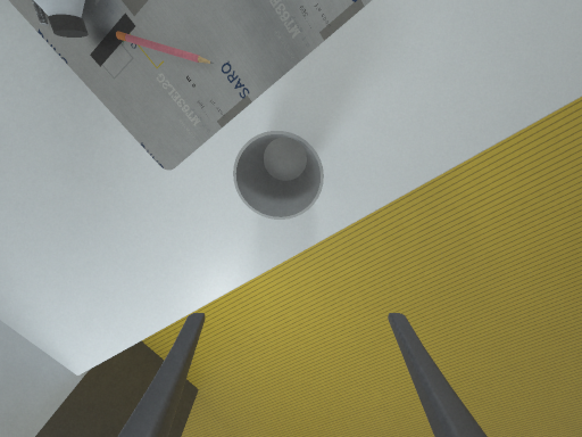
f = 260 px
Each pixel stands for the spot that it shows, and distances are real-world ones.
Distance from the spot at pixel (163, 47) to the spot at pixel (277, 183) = 20.1 centimetres
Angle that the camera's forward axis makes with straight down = 24°
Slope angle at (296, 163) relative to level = 0°
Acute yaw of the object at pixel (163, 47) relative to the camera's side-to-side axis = 15°
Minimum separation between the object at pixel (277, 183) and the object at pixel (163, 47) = 10.3 centimetres
